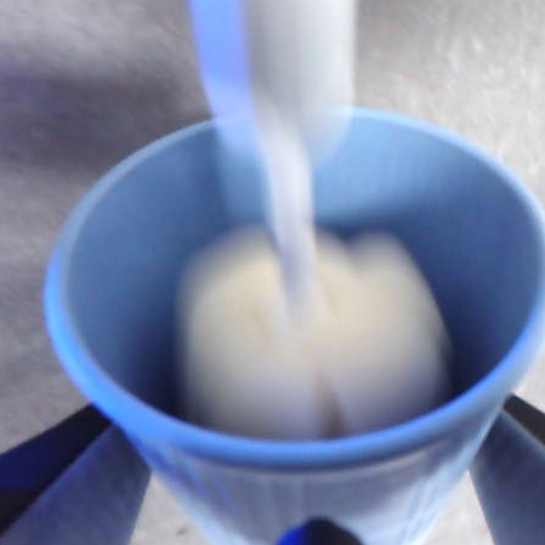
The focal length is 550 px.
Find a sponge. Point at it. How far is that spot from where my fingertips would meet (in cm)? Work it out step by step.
Where the fingertips would meet: at (311, 379), depth ≈ 13.4 cm
Sponge: at (314, 350), depth ≈ 10.9 cm
Forward = object depth − fingertip depth = 10.9 − 13.4 = -2.5 cm
Right of the fingertips ≈ 0.1 cm
Down from the fingertips ≈ -1.1 cm
Straight-line distance = √(forward² + right² + down²) = √((-2.5)² + 0.1² + (-1.1)²) = 2.7 cm
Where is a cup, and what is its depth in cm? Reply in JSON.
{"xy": [302, 459], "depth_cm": 6.0}
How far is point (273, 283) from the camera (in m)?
0.118
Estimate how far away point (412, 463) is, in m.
0.065
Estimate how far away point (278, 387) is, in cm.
10.4
